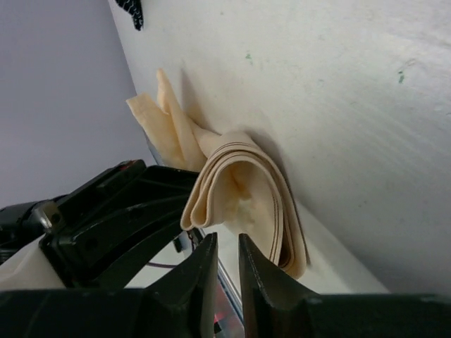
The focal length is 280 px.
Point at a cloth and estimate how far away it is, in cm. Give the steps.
Position in the image: (240, 191)
Edge pixels: (180, 221), (257, 145)
Size in pixels = √((257 − 180)² + (221 − 145)²) = 108 px
True size ≈ 6.6 cm
Depth = focal length × true size ÷ size in pixels = 280 × 6.6 ÷ 108 = 17.1 cm
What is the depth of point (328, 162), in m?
0.121
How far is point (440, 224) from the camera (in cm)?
8.3
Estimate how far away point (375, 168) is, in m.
0.099
